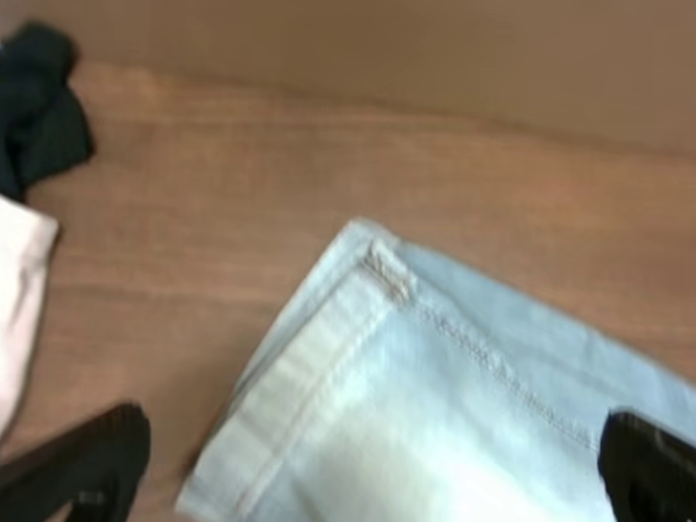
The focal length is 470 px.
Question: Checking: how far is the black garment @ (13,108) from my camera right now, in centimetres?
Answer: about 30.2 cm

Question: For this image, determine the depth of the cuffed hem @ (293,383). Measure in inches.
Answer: about 11.4 in

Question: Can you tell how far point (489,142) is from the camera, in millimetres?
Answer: about 361 mm

